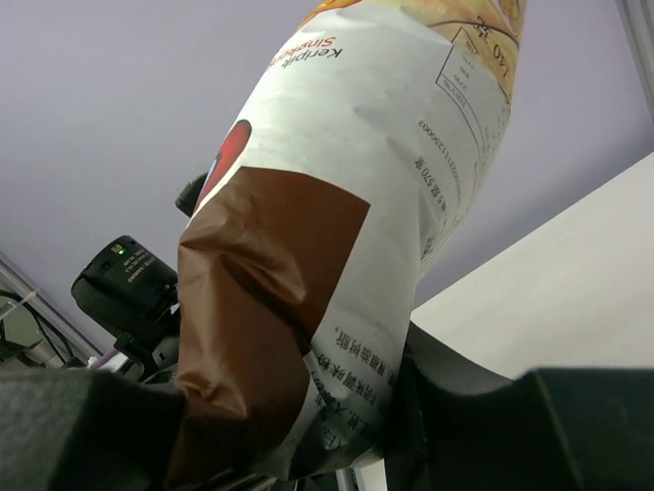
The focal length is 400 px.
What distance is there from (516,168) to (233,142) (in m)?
0.674

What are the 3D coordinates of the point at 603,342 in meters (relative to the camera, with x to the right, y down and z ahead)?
(0.294, 0.099, 0.427)

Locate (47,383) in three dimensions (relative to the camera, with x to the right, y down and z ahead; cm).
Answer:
(-2.4, 1.1, 3.4)

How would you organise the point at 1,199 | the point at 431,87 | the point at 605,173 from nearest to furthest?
the point at 431,87 → the point at 1,199 → the point at 605,173

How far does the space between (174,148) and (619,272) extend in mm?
624

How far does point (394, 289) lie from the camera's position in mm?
93

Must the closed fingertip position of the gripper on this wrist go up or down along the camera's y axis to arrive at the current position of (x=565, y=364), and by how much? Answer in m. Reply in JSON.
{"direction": "down", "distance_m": 0.106}

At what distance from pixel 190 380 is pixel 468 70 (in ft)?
0.350

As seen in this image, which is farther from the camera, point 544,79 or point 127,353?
point 544,79

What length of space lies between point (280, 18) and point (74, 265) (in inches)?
19.05

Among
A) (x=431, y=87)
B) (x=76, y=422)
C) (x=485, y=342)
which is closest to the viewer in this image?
(x=76, y=422)

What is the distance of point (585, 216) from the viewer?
61.8cm

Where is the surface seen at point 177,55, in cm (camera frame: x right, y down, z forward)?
(-21.5, -27.1, 55.4)

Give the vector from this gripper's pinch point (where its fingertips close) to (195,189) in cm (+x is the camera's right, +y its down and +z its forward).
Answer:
(-7.4, -5.3, 7.6)

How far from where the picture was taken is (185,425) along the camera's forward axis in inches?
1.72

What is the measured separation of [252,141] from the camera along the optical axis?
0.095m

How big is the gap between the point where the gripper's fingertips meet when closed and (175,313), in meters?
0.188

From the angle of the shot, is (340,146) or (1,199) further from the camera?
(1,199)

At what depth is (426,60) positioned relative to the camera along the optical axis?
10.7 centimetres

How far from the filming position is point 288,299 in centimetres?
7.8

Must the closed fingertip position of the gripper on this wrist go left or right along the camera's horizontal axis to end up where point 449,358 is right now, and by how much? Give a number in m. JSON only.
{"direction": "right", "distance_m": 0.027}

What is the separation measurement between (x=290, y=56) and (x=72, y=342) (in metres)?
0.693

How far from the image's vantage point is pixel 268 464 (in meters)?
0.072

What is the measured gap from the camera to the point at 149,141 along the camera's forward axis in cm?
58.2

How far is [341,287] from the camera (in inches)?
3.27

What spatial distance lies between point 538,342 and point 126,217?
0.599 m
